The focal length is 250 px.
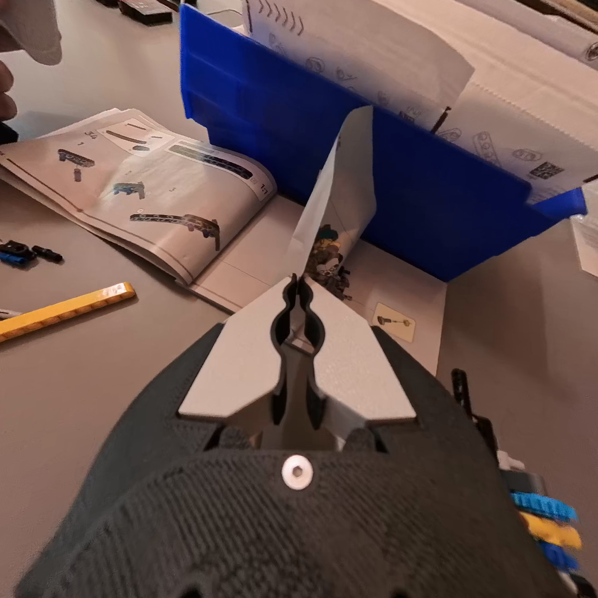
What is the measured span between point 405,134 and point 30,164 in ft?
0.882

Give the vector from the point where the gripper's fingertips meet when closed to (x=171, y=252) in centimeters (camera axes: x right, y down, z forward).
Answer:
(-8.4, -1.6, 1.2)

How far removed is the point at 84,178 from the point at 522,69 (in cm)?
29.0

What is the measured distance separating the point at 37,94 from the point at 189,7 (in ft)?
0.647

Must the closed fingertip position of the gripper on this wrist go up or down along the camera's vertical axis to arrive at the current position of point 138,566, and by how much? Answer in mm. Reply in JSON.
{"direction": "down", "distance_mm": 56}

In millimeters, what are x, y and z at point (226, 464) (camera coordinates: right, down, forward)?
(-15, 34, 51)

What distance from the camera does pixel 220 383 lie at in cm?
7.2

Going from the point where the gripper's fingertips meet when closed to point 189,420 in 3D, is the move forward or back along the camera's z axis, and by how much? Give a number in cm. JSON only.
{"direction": "back", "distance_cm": 8.9}

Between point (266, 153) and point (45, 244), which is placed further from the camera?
point (266, 153)

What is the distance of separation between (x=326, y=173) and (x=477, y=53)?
0.316ft

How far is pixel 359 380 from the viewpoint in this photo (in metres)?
0.073

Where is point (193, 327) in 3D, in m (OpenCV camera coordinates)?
(-0.070, 0.019, 0.167)

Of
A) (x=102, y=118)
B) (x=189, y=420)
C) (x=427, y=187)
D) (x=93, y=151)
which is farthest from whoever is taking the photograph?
(x=102, y=118)

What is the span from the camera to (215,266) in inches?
7.46

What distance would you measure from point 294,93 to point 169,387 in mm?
194

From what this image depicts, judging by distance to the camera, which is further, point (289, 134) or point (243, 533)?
point (289, 134)

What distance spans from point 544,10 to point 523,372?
1.007 feet

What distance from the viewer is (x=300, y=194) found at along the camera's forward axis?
0.238 metres

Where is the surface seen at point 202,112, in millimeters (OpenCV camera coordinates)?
(-84, -161, 217)

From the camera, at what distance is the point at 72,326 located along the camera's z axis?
5.93 inches

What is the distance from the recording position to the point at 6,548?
0.343 feet

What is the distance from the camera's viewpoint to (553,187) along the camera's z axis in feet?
0.499

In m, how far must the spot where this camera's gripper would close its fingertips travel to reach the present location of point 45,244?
0.175

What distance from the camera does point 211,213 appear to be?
0.188 m

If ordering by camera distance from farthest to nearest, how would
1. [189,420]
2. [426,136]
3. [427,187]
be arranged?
[427,187]
[426,136]
[189,420]

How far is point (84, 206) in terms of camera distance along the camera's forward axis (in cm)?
18.7

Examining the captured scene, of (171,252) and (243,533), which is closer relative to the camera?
(243,533)
